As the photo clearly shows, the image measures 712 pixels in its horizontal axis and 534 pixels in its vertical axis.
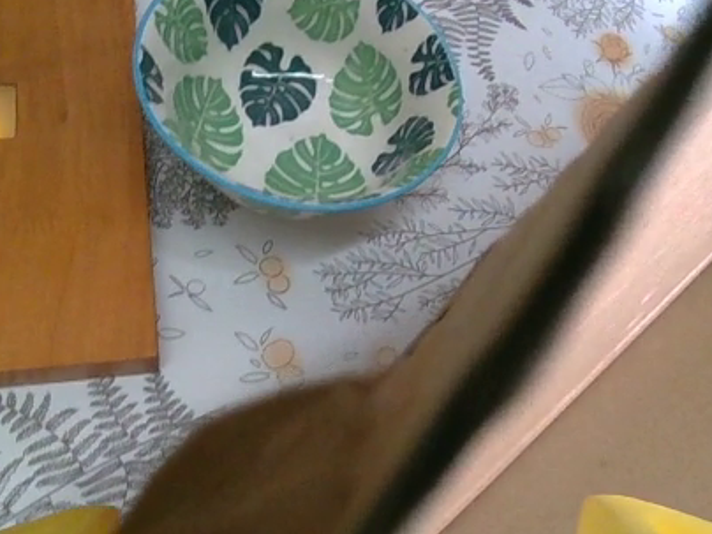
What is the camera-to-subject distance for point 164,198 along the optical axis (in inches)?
11.08

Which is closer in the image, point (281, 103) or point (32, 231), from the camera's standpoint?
point (32, 231)

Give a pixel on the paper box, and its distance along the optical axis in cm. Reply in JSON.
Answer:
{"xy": [686, 372], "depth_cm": 29.9}

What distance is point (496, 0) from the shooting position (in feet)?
1.236

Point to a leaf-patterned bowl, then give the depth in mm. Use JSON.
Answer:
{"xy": [296, 74], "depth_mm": 307}

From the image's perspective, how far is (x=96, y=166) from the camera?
0.260 m

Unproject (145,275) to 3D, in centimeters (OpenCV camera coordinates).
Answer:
(-7.6, 0.3, 24.6)

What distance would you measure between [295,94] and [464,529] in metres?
0.193

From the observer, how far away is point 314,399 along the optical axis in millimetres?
258

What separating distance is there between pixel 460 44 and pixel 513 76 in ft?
0.104

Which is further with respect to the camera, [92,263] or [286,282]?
[286,282]

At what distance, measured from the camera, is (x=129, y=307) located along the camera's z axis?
240 mm

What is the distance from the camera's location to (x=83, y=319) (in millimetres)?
234

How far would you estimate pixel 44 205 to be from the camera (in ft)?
0.817

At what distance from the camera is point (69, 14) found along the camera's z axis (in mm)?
288

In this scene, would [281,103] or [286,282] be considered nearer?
[286,282]

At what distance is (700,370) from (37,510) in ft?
0.888

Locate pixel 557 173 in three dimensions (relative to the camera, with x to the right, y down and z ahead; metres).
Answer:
(0.097, -0.045, 0.334)

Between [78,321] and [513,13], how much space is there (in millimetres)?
278
